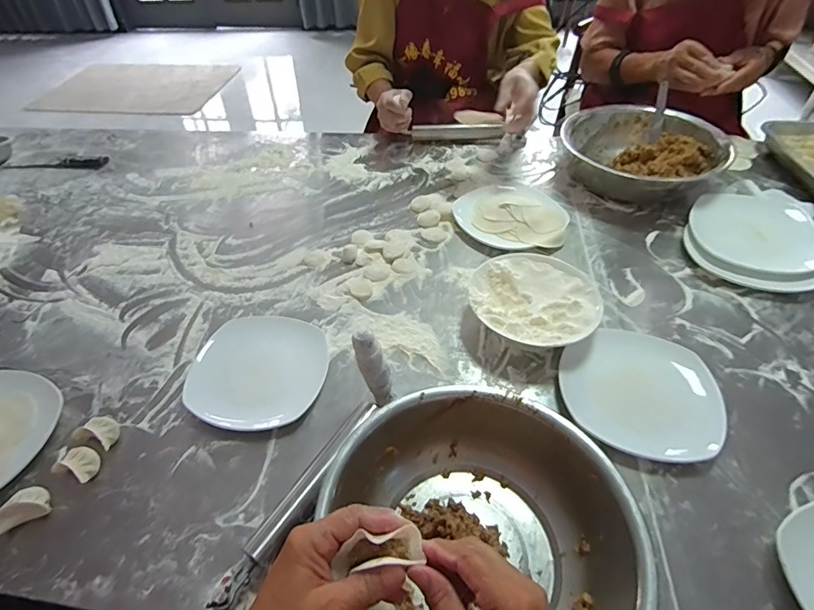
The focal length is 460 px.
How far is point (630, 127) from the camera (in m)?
0.859
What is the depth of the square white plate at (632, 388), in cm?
57.4
